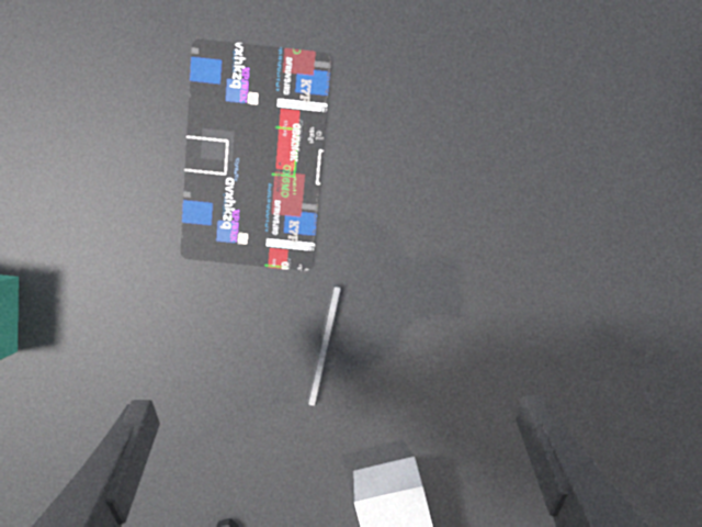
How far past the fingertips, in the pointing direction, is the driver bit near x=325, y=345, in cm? 5.4 centimetres.
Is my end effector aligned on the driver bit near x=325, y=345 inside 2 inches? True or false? True.
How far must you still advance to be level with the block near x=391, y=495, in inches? 0.5 inches.
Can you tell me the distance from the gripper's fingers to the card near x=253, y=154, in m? 0.106 metres.
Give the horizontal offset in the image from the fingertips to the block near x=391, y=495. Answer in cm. Right by 1.9 centimetres.
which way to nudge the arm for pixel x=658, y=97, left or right Right.
